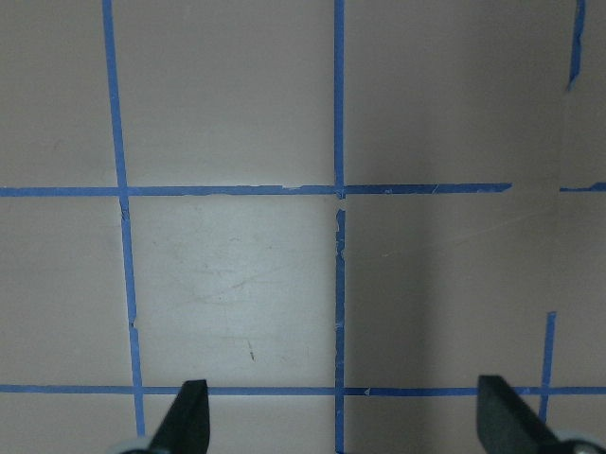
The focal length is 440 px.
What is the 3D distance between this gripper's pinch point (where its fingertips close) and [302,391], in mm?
389

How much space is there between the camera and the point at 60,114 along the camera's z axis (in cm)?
47.7

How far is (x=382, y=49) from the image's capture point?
0.458m

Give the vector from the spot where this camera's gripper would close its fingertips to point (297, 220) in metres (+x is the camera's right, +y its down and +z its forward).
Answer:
(-0.021, -0.066, 0.330)

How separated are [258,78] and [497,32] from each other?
252 mm

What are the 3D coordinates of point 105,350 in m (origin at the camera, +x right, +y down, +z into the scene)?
(-0.238, 0.145, 0.522)

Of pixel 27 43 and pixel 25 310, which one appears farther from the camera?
pixel 25 310

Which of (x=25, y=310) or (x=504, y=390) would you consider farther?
(x=25, y=310)

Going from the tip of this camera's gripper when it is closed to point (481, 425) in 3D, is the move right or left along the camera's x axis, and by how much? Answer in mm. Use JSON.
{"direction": "right", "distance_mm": 44}

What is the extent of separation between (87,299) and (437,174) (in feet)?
1.392

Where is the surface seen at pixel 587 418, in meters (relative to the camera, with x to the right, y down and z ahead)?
(0.337, 0.227, 0.521)

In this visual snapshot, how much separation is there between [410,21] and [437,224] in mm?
216

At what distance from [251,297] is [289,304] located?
4.4cm

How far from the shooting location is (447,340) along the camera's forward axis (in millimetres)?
509

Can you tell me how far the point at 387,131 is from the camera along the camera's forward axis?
472 millimetres

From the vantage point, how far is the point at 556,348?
1.665 feet

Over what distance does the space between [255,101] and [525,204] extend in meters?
0.315

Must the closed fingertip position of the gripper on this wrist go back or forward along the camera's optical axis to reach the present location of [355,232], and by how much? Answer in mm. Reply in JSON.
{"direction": "forward", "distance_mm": 331}

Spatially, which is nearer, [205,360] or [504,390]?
[504,390]

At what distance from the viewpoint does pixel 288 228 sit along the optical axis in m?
0.492

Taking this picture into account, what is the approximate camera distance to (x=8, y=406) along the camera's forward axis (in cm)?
53.7

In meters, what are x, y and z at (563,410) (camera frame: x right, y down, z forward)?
(0.307, 0.216, 0.520)

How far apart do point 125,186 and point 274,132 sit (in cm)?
17.7

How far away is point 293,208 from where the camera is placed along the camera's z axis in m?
0.488

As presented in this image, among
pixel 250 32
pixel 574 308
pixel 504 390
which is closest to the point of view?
pixel 504 390

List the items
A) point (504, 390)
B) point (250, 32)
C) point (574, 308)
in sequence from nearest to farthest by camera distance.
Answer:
point (504, 390)
point (250, 32)
point (574, 308)

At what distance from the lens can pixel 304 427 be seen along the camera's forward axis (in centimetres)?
53.2
